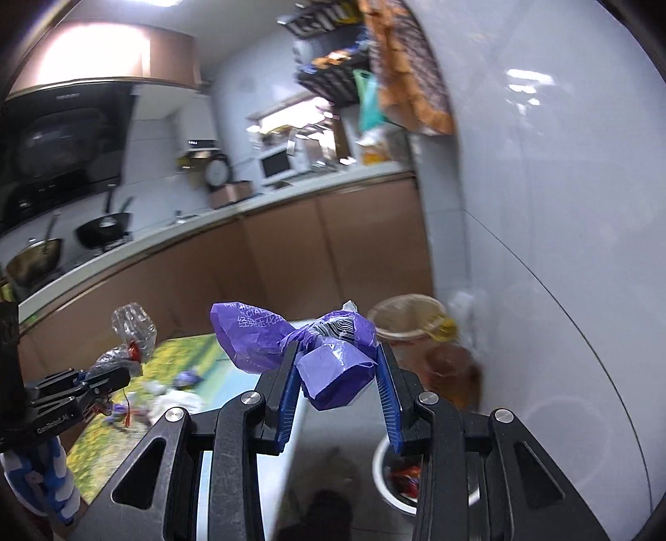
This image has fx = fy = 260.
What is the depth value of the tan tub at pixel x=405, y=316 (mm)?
1004 millimetres
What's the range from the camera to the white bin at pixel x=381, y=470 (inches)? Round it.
16 inches
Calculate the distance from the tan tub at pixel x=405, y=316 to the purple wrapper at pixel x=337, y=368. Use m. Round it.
0.96 metres
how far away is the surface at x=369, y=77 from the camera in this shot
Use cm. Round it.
79 centimetres
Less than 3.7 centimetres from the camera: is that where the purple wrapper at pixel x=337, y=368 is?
no
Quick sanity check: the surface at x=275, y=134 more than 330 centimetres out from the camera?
no
